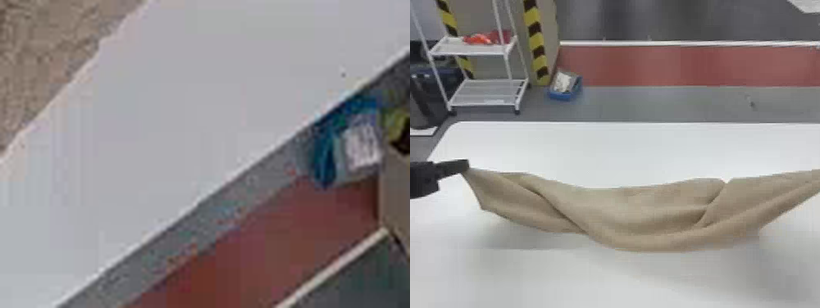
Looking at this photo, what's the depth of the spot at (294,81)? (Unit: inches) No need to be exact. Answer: Roughly 21 inches from the viewpoint.
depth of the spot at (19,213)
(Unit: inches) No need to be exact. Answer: Approximately 18 inches.
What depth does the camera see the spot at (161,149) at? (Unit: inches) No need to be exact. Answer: Around 20 inches.
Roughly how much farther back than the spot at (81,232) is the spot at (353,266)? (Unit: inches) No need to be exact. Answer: Something like 109 inches.
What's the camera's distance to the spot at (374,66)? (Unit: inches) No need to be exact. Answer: Maybe 23 inches.
